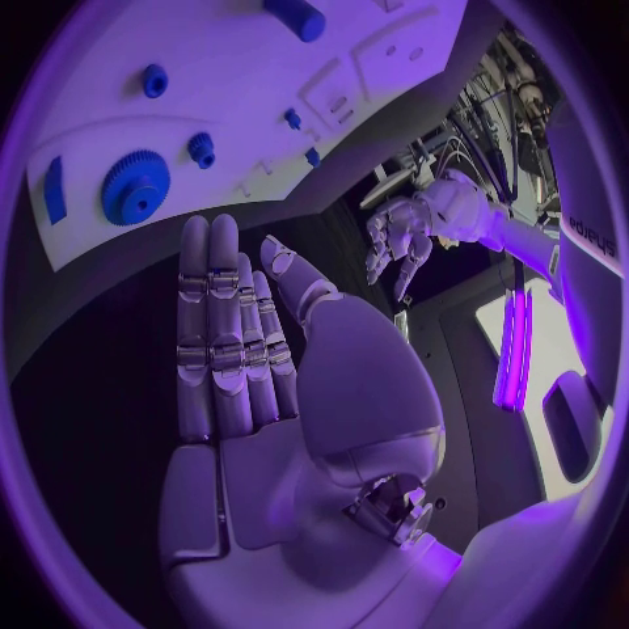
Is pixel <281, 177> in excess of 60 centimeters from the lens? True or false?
False
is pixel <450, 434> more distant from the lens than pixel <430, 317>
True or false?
False
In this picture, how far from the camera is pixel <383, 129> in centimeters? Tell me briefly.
Around 29.3 centimeters.
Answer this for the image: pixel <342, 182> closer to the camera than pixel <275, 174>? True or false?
False
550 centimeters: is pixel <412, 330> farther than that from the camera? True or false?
False
